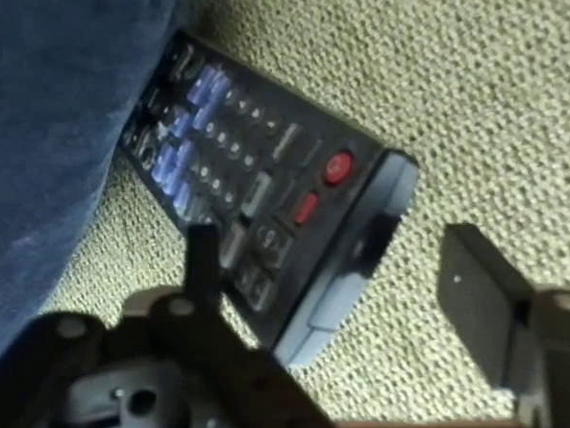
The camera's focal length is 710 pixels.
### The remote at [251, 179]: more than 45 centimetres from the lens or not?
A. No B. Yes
A

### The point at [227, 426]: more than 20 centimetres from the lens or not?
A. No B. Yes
A

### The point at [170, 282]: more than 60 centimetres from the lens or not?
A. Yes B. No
B

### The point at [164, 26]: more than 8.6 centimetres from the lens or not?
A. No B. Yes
B

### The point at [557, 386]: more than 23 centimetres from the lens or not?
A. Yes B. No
B

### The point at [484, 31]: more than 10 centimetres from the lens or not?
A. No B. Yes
B

